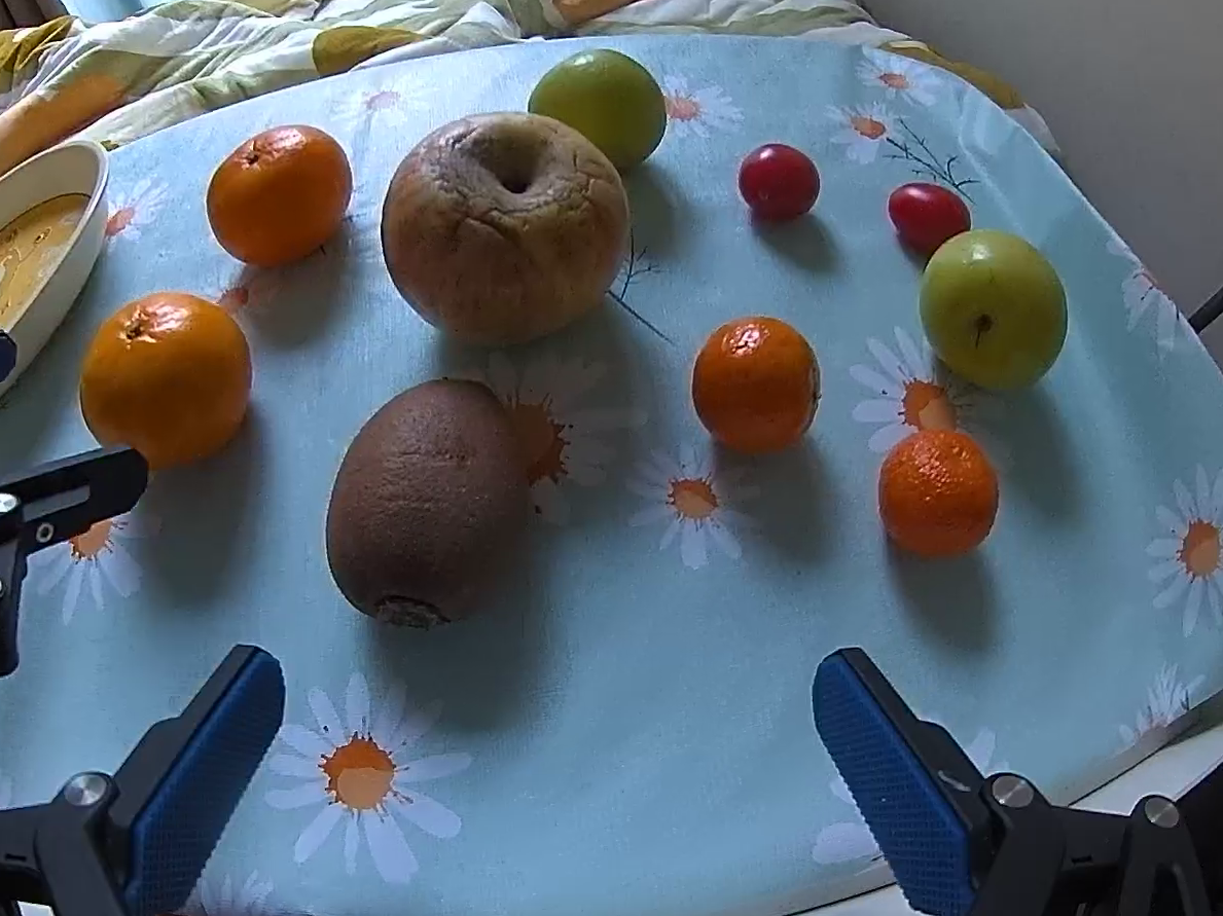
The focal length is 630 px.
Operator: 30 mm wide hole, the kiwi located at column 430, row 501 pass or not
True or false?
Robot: false
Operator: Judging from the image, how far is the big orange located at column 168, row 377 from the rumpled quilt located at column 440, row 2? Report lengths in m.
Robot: Just about 0.842 m.
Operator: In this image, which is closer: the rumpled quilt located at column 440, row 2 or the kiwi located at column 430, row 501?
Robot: Should be the kiwi.
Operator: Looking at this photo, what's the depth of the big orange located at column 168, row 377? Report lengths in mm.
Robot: Estimated at 154 mm.
